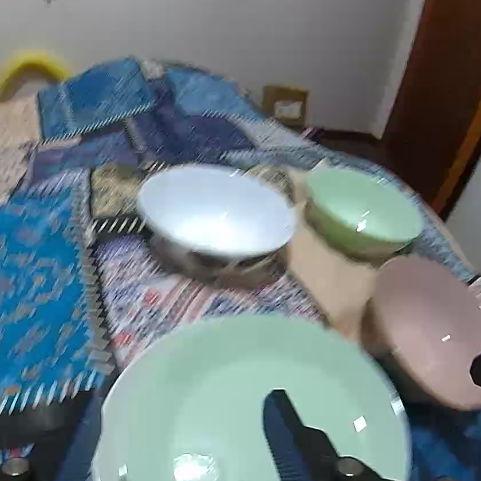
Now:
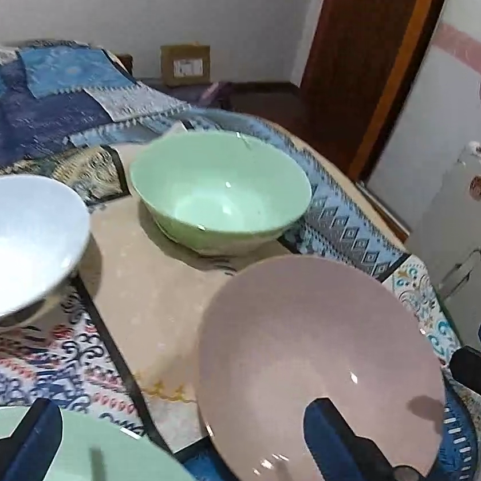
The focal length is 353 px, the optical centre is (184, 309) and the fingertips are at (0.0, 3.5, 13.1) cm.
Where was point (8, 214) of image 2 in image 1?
[224, 195]
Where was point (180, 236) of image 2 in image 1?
[341, 237]
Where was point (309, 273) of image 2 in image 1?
[426, 271]
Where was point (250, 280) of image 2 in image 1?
[396, 266]
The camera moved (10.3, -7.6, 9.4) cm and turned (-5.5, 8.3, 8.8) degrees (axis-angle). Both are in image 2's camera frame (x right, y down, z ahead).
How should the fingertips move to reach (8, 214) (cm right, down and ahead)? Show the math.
In image 1: (224, 195)
Lens distortion: too large to triangulate
Depth ≈ 24.3 cm
Right of the camera ≈ -13.7 cm
Down from the camera ≈ -7.4 cm
Offset = (right, down, depth) - fingertips = (-13.7, -7.4, 24.3) - (0.0, 3.5, 13.1) = (-13.7, -10.9, 11.2) cm
Between the fingers? no
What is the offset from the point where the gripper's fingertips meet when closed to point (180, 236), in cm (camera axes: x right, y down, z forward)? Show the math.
In image 1: (341, 237)
Lens distortion: too large to triangulate
Depth ≈ 25.0 cm
Right of the camera = (x - centre x) × depth / focal length = (180 - 184) × 25.0 / 353 = -0.3 cm
Down from the camera = (y - centre y) × depth / focal length = (236 - 309) × 25.0 / 353 = -5.2 cm
Offset = (right, down, depth) - fingertips = (-0.3, -5.2, 25.0) - (0.0, 3.5, 13.1) = (-0.3, -8.7, 11.9) cm
Between the fingers? no
